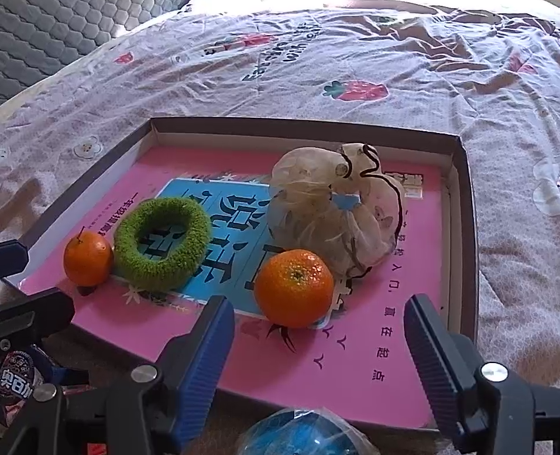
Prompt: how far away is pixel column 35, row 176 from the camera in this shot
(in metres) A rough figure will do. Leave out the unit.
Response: 0.32

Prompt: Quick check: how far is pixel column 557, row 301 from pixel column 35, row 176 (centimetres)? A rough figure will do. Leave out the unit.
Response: 47

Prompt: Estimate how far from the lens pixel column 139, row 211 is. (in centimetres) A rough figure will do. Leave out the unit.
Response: 25

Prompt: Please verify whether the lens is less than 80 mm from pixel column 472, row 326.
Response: No.

